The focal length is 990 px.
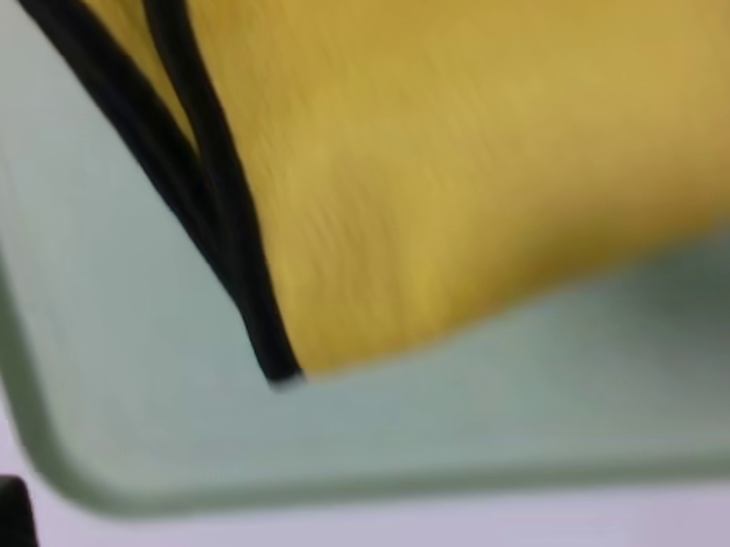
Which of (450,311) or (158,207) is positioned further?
(158,207)

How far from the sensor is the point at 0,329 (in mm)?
330

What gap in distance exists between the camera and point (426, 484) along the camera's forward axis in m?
0.322

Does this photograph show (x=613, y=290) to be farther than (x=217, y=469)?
No

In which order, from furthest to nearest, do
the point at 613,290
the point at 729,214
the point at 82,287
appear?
the point at 82,287, the point at 613,290, the point at 729,214

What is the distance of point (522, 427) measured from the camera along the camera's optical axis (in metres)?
0.307

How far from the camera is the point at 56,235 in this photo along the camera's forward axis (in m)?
0.320

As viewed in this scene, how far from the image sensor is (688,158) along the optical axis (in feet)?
0.768

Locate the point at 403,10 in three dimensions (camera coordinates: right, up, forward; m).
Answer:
(0.009, 0.063, 0.240)

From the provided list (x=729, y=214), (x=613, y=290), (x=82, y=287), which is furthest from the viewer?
(x=82, y=287)

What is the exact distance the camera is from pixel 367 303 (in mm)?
251

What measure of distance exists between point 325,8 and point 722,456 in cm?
17.5

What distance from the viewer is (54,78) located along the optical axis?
30.2 cm

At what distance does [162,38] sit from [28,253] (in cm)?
11.6

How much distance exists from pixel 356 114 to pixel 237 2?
0.038m

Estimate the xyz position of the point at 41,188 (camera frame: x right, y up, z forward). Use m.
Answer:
(-0.101, 0.027, 0.315)

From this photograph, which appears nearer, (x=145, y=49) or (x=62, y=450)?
(x=145, y=49)

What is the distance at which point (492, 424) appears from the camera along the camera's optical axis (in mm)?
309

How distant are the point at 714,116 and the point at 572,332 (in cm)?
8.4

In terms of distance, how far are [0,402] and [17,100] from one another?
107 mm

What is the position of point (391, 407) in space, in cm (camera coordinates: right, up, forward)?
(0.9, -4.3, 31.4)

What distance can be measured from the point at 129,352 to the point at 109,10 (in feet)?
0.421

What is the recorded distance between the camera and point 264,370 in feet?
0.861
